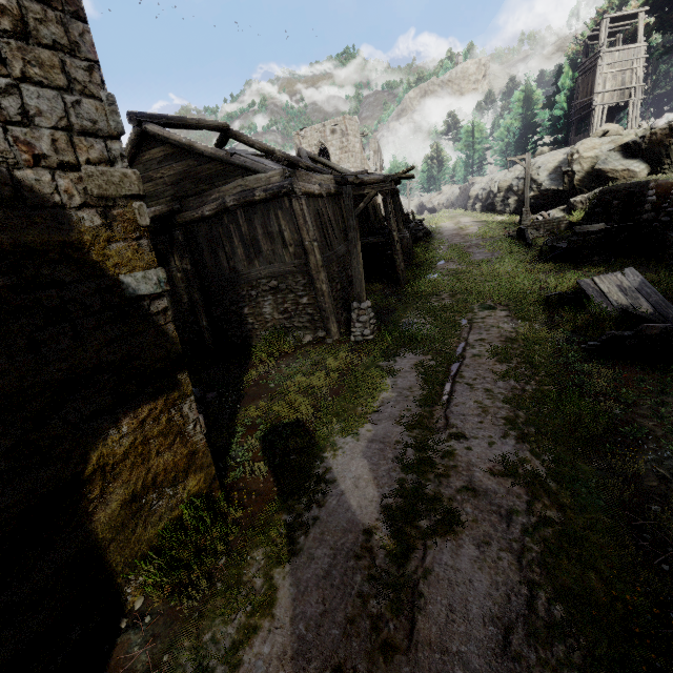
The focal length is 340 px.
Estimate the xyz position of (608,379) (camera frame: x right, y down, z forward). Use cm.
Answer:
(584, 92, 723)

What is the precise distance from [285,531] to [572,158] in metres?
30.3

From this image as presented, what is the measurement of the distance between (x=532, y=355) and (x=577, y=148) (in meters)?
24.2

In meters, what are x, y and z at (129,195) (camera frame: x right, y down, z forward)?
(-2.75, -1.88, 4.48)

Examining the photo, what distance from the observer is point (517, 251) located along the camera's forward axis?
18.1m

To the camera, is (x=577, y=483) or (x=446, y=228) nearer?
(x=577, y=483)

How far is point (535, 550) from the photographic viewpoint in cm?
432

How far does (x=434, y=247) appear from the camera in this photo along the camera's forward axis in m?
22.2

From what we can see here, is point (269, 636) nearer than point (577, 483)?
Yes

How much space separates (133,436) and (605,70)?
39895 millimetres

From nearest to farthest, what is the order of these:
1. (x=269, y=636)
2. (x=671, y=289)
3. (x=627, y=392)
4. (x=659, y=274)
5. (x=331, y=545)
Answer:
(x=269, y=636), (x=331, y=545), (x=627, y=392), (x=671, y=289), (x=659, y=274)

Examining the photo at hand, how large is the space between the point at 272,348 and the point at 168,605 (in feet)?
26.4

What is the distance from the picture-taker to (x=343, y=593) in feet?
13.9

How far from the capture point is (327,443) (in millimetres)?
6848

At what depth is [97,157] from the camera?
13.6 feet

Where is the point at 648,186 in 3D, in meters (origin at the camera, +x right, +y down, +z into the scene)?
(13.72, -6.59, 14.80)

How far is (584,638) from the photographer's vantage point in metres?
3.51

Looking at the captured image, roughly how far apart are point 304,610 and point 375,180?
1468 centimetres

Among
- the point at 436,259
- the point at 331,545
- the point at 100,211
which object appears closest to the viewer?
the point at 100,211

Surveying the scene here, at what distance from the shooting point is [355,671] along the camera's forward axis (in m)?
3.58

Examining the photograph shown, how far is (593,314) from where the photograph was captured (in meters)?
9.30

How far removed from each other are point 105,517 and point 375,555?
3.61 meters

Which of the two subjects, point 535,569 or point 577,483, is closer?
point 535,569
